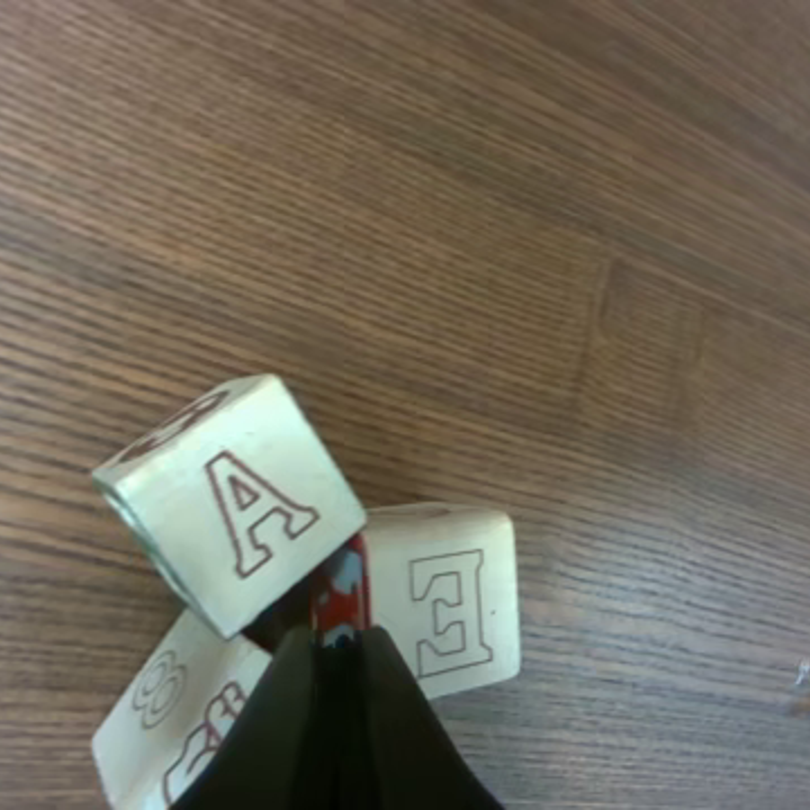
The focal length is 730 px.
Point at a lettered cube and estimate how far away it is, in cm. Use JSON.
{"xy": [226, 491], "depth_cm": 11.0}
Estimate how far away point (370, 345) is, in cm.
15.6
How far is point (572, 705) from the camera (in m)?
0.175
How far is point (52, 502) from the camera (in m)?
0.128
